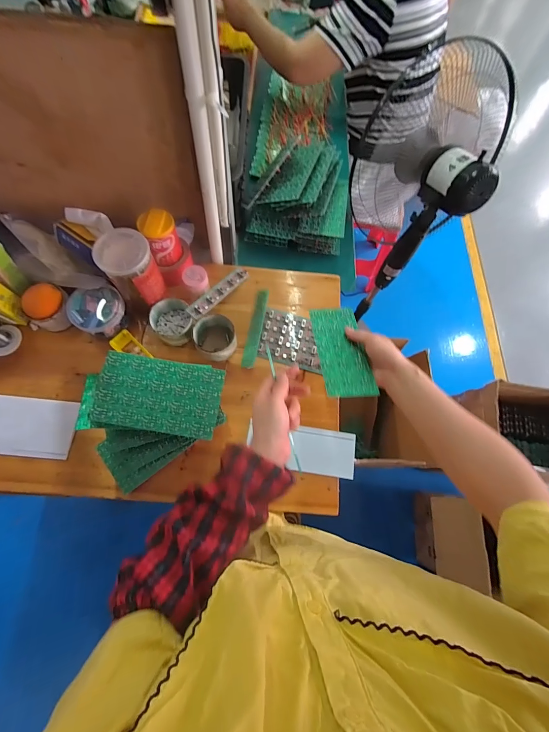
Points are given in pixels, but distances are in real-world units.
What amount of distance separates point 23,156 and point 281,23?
3.261 feet

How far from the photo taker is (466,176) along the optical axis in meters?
0.645

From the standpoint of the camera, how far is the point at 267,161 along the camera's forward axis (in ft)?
2.633

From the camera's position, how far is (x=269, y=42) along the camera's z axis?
82.7 centimetres

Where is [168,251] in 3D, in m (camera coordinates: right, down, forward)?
(-0.209, -0.226, 0.615)

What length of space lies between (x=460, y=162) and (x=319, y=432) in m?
0.632

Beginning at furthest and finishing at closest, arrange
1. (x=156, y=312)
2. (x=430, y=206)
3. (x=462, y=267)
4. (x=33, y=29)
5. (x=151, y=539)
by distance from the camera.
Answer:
(x=462, y=267), (x=430, y=206), (x=156, y=312), (x=33, y=29), (x=151, y=539)

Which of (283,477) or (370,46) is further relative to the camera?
(370,46)

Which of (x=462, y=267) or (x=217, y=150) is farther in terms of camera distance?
(x=462, y=267)

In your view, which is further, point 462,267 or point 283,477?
point 462,267

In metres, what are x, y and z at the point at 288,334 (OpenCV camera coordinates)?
(0.030, -0.065, 0.643)

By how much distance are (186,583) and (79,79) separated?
64.5 cm

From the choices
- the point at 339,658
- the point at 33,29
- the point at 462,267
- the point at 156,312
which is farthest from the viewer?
the point at 462,267

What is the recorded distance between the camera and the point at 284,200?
0.645 meters

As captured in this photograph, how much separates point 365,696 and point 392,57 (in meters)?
1.147

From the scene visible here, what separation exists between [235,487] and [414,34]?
1.082 metres

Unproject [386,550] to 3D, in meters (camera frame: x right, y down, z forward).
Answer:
(0.495, 0.810, 1.369)

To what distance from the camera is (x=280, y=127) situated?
860 mm

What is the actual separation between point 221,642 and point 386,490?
4.420 ft

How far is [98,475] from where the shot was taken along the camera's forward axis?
21.40 inches

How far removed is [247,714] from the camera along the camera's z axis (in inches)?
6.60

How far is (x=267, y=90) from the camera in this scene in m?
0.909

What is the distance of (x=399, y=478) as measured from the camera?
1.342 meters
